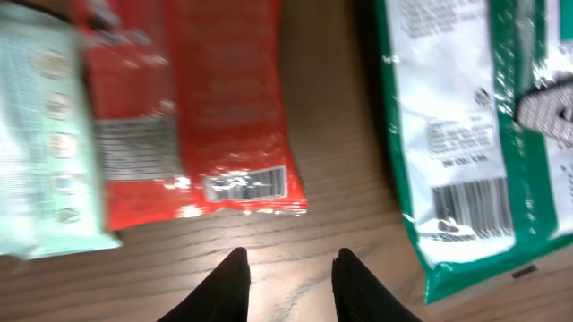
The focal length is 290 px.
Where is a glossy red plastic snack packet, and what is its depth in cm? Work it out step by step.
Location: (224, 30)
Edges: (179, 114), (281, 100)
Size in the image = √((281 - 179)² + (114 - 100)²) = 103 px
True size ≈ 5.0 cm
Distance from the camera = focal length × true size / size in the image = 290 × 5.0 / 103 = 14.1 cm
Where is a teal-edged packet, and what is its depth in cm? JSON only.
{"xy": [45, 111], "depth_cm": 13.3}
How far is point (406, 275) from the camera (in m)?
0.208
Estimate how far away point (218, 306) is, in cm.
6.3
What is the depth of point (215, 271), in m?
0.075
